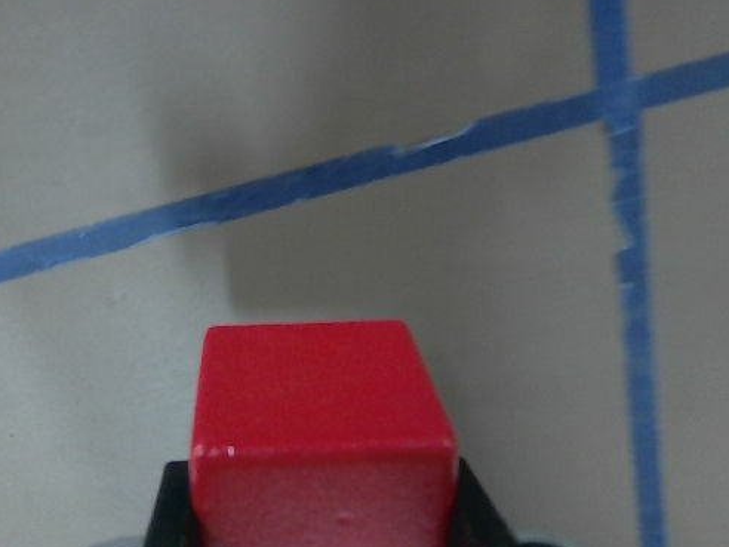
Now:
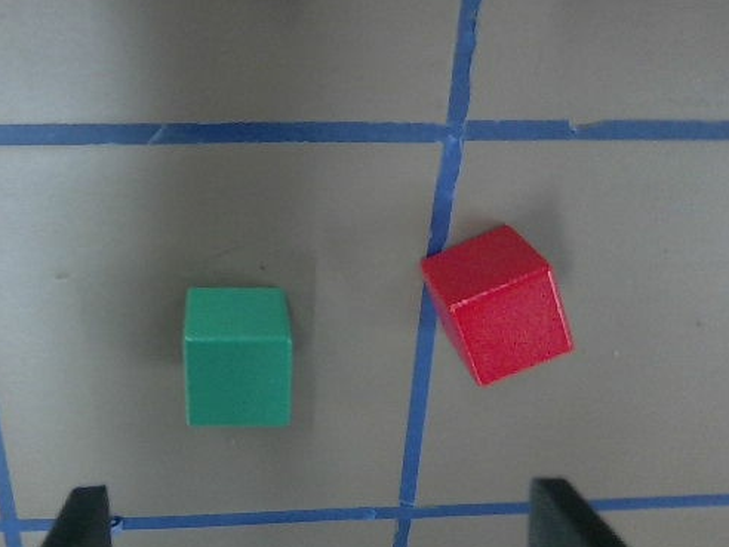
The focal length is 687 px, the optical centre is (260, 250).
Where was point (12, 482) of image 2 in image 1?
out of view
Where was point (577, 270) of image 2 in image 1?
out of view
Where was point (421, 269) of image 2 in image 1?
out of view
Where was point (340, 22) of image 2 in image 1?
out of view
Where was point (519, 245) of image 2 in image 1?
out of view
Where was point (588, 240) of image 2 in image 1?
out of view
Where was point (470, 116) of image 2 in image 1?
out of view
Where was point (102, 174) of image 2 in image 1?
out of view
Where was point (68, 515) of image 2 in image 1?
on the gripper
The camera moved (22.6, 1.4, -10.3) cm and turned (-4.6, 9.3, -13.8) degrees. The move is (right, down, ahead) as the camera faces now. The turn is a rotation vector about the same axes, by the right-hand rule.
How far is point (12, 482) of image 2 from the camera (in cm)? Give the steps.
In image 1: out of view, so can't triangulate
Depth ≈ 39.5 cm
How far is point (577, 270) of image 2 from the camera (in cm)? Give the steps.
In image 1: out of view, so can't triangulate
Depth ≈ 35.7 cm
